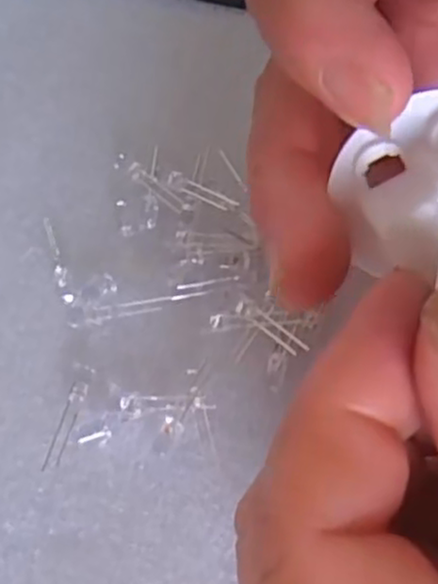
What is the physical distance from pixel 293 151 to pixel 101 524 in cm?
8.9

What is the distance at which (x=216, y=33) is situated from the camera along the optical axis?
218 mm

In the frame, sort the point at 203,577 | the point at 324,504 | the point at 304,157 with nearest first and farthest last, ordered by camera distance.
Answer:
1. the point at 324,504
2. the point at 304,157
3. the point at 203,577

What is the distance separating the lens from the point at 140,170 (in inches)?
7.58

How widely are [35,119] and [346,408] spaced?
146mm

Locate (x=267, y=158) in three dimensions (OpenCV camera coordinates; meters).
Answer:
(0.008, -0.023, 0.126)

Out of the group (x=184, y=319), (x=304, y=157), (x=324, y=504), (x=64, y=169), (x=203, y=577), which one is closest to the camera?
(x=324, y=504)

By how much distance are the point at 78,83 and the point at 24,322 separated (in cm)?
7.7

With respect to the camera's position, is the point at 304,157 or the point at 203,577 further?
the point at 203,577

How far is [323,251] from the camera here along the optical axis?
0.117 m

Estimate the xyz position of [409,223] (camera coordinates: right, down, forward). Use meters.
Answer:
(0.028, -0.010, 0.110)

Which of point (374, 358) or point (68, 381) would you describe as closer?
point (374, 358)

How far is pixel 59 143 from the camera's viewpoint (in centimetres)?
20.2

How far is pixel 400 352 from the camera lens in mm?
98

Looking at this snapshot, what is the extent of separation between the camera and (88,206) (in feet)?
0.632

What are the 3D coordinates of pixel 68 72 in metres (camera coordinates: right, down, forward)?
(-0.045, -0.066, 0.213)

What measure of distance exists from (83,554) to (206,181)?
9.6cm

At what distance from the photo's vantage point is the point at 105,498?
0.527ft

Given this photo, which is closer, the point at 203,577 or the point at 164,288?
the point at 203,577

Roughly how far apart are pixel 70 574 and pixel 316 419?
0.085 meters

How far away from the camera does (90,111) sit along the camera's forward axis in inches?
8.11

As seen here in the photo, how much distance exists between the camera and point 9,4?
226mm

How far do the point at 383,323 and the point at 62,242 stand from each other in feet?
0.352
